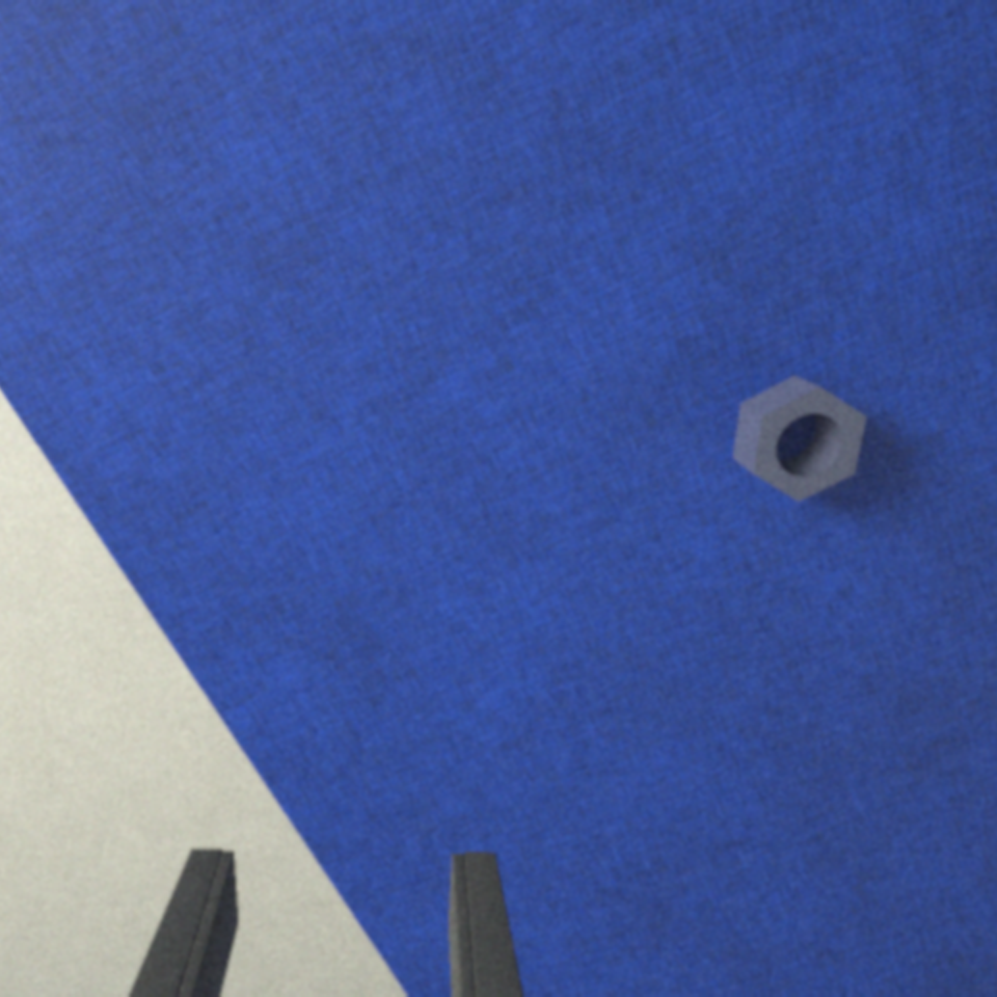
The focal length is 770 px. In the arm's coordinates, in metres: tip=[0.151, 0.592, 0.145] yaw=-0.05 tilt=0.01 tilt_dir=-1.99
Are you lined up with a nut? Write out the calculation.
Nut: pixel (825, 443)
Going straight down, the gripper lands at: (384, 518)
Gap right in the image ≈ 0.170 m
Gap up in the image ≈ 0.041 m
Image right, in the arm's axes = (cos(yaw), sin(yaw)) = (cos(-0.05), sin(-0.05)) = (0.999, -0.050)
Image up, in the arm's axes = (-sin(yaw), cos(yaw)) = (0.050, 0.999)
Move = gap right × image right + gap up × image up = 0.170 × (0.999, -0.050) + 0.041 × (0.050, 0.999) = (0.172, 0.032) m
Target = tip + move = (0.151, 0.592) + (0.172, 0.032) = (0.323, 0.624) m
Length of the move = √(0.172² + 0.032²) = 0.175 m
Lined up (within 0.02 m)? 0.175 ≥ 0.02, so no
